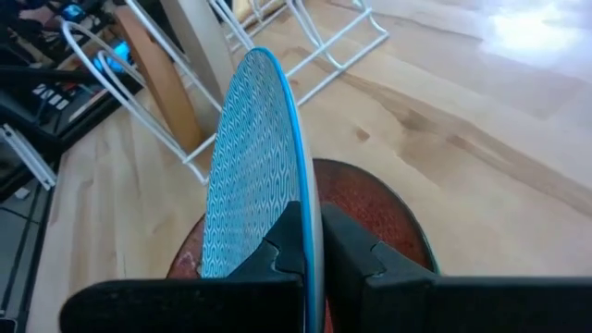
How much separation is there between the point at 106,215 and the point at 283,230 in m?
0.43

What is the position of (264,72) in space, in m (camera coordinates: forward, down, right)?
(0.141, -0.043, -0.014)

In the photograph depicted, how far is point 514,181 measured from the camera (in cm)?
19.9

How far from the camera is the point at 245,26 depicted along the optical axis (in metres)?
0.56

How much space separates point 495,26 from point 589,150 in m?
0.16

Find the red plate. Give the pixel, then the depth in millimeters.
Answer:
(371,217), 208 millimeters

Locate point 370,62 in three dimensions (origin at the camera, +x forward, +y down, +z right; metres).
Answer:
(0.342, -0.116, 0.086)

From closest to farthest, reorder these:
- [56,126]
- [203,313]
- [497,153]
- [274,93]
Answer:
1. [203,313]
2. [274,93]
3. [497,153]
4. [56,126]

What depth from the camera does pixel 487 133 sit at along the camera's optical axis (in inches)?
8.96

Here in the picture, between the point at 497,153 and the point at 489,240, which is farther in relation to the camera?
the point at 497,153

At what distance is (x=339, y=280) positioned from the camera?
0.07 m

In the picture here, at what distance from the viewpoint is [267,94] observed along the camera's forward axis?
0.14 metres

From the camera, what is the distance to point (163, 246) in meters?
0.33

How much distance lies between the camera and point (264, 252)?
0.07m

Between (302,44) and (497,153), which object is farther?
(302,44)

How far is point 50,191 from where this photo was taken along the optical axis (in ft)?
1.88

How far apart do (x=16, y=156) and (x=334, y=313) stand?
799 millimetres

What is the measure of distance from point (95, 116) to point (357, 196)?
659mm
